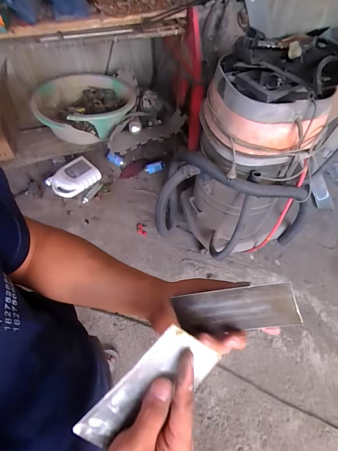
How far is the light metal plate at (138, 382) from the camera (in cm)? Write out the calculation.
Edge pixels: (198, 340), (96, 446)
Actual size ≈ 14.3 cm
Size in pixels = √((198 - 96)² + (446 - 340)²) = 147 px
Focal length ≈ 270 px
Distance from the camera = focal length · actual size / size in pixels = 270 · 14.3 / 147 = 26.3 cm
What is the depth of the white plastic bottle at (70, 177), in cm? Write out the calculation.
Edge pixels: (54, 192), (93, 164)
Actual size ≈ 29.9 cm
Size in pixels = √((93 - 54)² + (192 - 164)²) = 48 px
Distance from the camera = focal length · actual size / size in pixels = 270 · 29.9 / 48 = 168.2 cm
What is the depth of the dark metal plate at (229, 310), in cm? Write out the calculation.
Edge pixels: (177, 319), (296, 301)
Actual size ≈ 13.8 cm
Size in pixels = √((296 - 177)² + (319 - 301)²) = 120 px
Distance from the camera = focal length · actual size / size in pixels = 270 · 13.8 / 120 = 31.1 cm
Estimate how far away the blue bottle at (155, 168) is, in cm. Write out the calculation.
Edge pixels: (144, 170), (164, 164)
Actual size ≈ 14.7 cm
Size in pixels = √((164 - 144)² + (170 - 164)²) = 21 px
Distance from the camera = focal length · actual size / size in pixels = 270 · 14.7 / 21 = 189.0 cm
